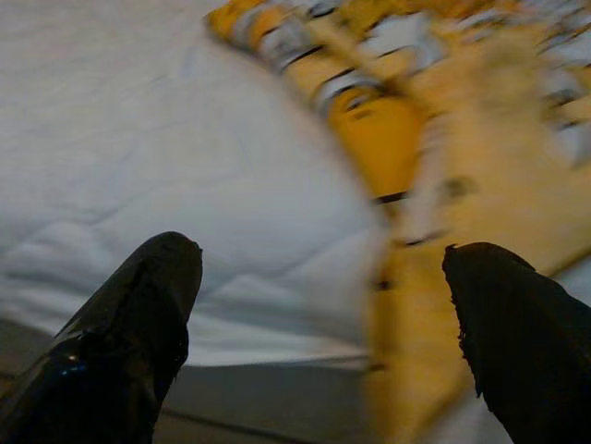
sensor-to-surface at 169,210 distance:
33 cm
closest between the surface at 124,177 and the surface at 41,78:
the surface at 124,177
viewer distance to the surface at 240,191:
34 cm
